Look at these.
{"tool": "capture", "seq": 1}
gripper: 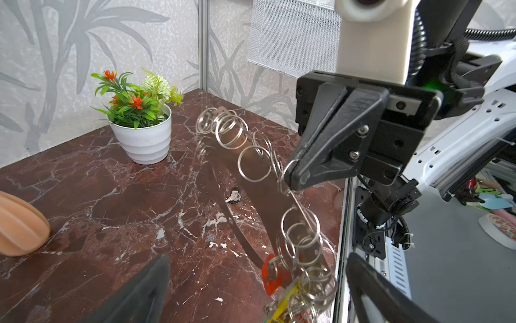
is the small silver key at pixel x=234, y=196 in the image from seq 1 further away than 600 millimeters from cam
No
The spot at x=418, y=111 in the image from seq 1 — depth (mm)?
Somewhere near 126 millimeters.
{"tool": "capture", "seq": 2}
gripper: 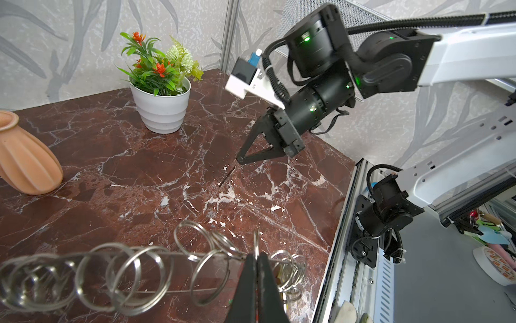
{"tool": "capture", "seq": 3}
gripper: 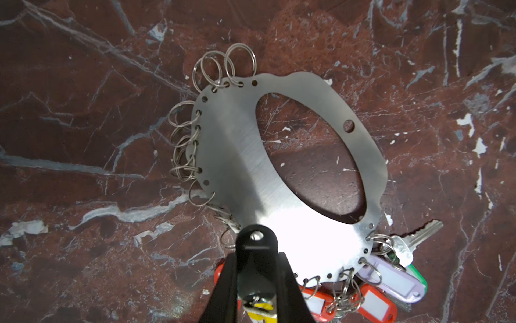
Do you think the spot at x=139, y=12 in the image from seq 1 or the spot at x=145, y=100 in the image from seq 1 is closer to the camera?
The spot at x=145, y=100 in the image from seq 1 sits closer.
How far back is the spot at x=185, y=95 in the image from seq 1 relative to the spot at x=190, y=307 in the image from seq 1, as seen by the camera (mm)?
481 millimeters farther.
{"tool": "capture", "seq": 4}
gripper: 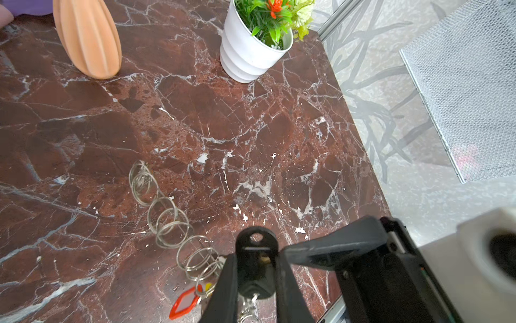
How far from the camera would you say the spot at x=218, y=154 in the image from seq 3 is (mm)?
139 millimeters from the camera.
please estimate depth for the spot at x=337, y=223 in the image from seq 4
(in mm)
Its depth is about 449 millimeters.
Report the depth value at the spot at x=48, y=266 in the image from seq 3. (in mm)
Around 156 millimeters.
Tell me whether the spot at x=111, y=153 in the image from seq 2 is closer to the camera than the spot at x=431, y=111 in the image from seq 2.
Yes
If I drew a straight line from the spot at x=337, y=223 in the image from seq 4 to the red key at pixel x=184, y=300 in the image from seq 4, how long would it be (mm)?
roughly 363 millimeters
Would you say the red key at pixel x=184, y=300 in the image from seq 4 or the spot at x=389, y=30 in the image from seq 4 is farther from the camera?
The spot at x=389, y=30 in the image from seq 4 lies farther out.
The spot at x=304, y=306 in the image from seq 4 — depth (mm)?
61 millimeters, roughly.
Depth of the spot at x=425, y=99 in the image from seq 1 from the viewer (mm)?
It's 123 millimeters away.
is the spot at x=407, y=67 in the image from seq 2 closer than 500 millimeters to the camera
Yes
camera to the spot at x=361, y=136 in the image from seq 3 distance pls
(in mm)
The camera is 137 millimeters from the spot at x=361, y=136 in the image from seq 3.
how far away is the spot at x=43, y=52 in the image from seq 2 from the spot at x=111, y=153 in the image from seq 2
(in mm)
Looks like 258 millimeters.
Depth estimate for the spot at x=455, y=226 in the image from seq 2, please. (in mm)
I'd say 617 millimeters.
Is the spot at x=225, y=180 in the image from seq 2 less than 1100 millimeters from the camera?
Yes
